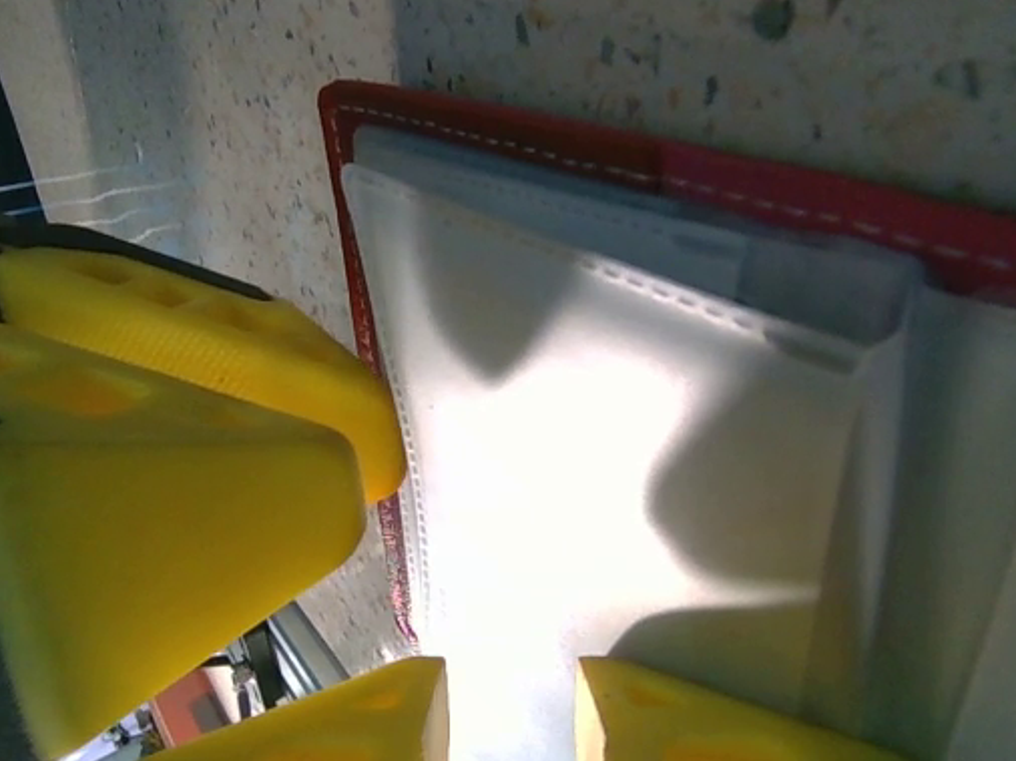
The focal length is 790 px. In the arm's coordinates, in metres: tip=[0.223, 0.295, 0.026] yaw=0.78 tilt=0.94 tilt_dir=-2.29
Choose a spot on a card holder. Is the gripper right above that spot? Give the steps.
Card holder: at (798, 213)
Where the gripper would land: (593, 646)
Gap right in the picture: about 0.016 m
Gap up in the picture: about 0.059 m
Picture right, in the arm's axes = (cos(yaw), sin(yaw)) = (cos(0.78), sin(0.78)) = (0.711, 0.703)
Picture up, in the arm's axes = (-sin(yaw), cos(yaw)) = (-0.703, 0.711)
Move = gap right * picture right + gap up * picture up = 0.016 * (0.711, 0.703) + 0.059 * (-0.703, 0.711) = (-0.030, 0.053) m
Target = tip + move = (0.223, 0.295) + (-0.030, 0.053) = (0.193, 0.348) m
Length of the move = sqrt((-0.030)^2 + 0.053^2) = 0.061 m
Lined up (within 0.02 m)? 0.061 >= 0.02, so no
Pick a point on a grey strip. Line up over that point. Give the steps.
Grey strip: at (820, 284)
Where the gripper would land: (593, 646)
Gap right in the picture: about 0.020 m
Gap up in the picture: about 0.054 m
Picture right, in the arm's axes = (cos(yaw), sin(yaw)) = (cos(0.78), sin(0.78)) = (0.711, 0.703)
Picture up, in the arm's axes = (-sin(yaw), cos(yaw)) = (-0.703, 0.711)
Move = gap right * picture right + gap up * picture up = 0.020 * (0.711, 0.703) + 0.054 * (-0.703, 0.711) = (-0.024, 0.052) m
Target = tip + move = (0.223, 0.295) + (-0.024, 0.052) = (0.199, 0.347) m
Length of the move = sqrt((-0.024)^2 + 0.052^2) = 0.057 m
Lined up before moving (within 0.02 m)? 0.057 >= 0.02, so no
